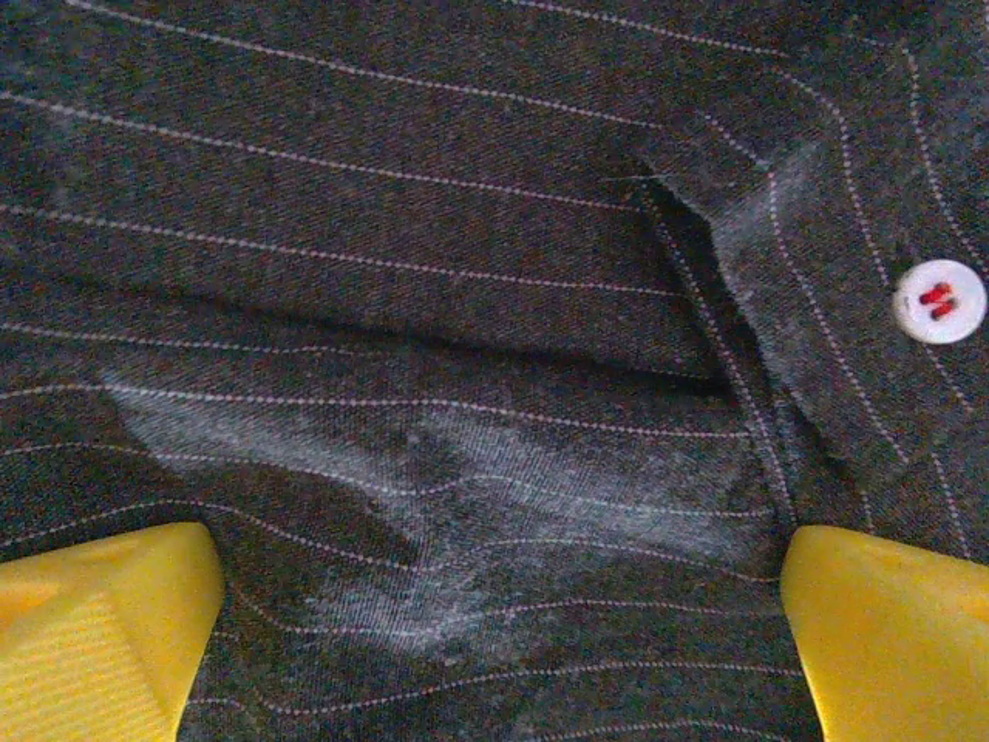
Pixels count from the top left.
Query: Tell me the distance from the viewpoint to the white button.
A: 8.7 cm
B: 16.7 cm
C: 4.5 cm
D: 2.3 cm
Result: A
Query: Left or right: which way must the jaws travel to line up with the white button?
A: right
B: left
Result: A
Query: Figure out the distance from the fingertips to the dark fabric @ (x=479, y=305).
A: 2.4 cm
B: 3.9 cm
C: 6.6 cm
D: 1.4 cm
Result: B
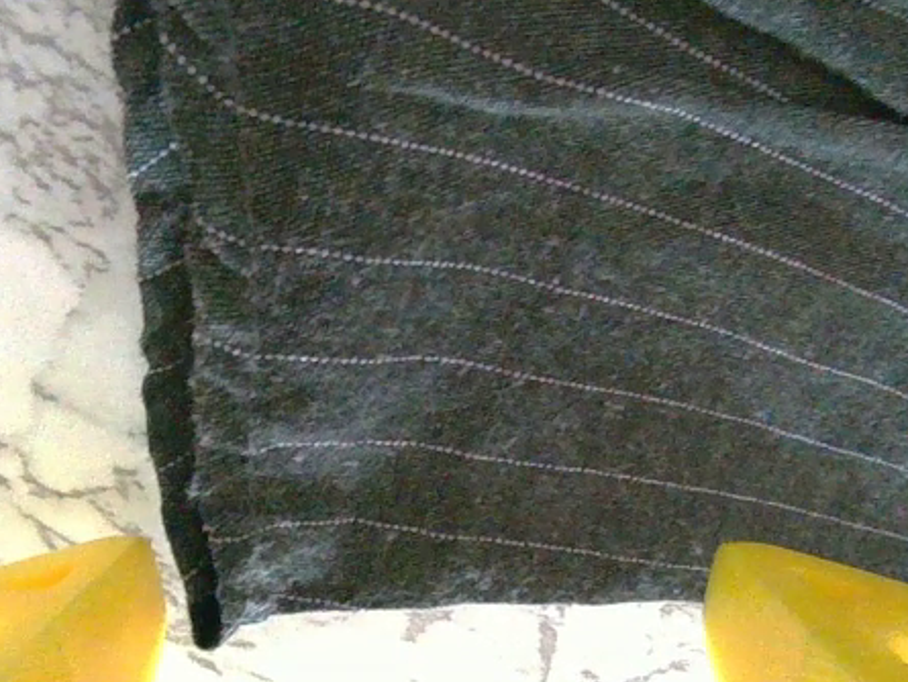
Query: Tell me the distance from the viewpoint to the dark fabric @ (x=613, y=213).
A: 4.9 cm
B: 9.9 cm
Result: B
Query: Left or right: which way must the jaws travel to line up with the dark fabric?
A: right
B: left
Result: A
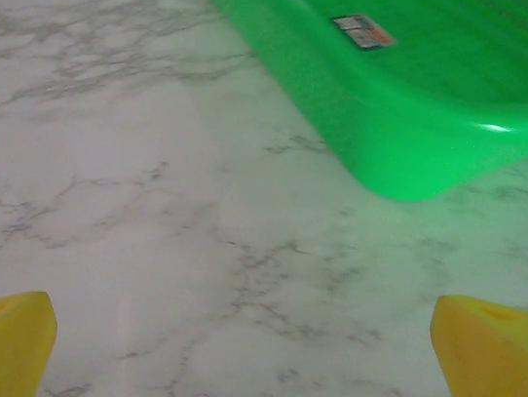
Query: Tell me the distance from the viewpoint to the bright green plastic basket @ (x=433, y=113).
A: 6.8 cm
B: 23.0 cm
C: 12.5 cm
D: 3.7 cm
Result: C
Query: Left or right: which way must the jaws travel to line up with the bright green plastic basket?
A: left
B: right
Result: B
